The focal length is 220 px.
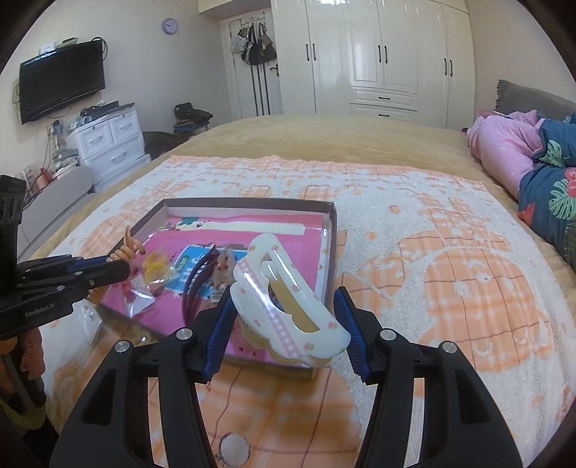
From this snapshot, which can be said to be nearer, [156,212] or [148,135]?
[156,212]

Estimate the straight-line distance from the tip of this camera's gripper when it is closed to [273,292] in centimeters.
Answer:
2.8

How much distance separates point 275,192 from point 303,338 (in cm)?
34.9

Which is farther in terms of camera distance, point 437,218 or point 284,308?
point 437,218

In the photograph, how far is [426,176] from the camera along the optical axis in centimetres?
45.0

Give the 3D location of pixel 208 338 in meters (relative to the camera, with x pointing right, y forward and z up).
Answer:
(-0.030, 0.076, -0.039)

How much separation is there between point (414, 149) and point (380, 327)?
796mm

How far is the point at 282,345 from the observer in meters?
0.09

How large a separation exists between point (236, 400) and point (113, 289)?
23.5 cm

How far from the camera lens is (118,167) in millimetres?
1169

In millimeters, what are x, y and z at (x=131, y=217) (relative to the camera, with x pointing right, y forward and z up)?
(-337, 397, 42)

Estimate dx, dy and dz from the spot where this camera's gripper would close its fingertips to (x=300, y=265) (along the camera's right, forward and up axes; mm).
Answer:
(16, 133, 2)

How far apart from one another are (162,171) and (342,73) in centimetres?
228.3

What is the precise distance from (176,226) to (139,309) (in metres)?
0.18

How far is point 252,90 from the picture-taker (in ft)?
8.90

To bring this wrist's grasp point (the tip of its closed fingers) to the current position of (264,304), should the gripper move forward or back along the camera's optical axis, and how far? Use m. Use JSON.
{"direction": "back", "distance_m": 0.032}

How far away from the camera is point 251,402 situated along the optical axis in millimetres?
140

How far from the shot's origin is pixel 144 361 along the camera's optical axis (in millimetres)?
60

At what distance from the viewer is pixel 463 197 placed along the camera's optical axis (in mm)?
361

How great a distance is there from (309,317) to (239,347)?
10.7 centimetres

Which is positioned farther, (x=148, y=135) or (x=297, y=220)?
(x=148, y=135)

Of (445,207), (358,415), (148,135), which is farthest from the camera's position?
(148,135)

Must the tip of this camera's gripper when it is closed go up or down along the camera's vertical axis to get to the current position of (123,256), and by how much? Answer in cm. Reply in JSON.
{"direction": "up", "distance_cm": 1.9}

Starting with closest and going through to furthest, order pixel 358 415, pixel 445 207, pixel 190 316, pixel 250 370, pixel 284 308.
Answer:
pixel 284 308, pixel 358 415, pixel 250 370, pixel 190 316, pixel 445 207

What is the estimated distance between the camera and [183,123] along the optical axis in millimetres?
1962

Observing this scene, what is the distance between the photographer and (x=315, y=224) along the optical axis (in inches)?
12.39

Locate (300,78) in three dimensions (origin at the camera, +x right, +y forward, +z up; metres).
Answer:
(0.167, 2.054, 1.810)
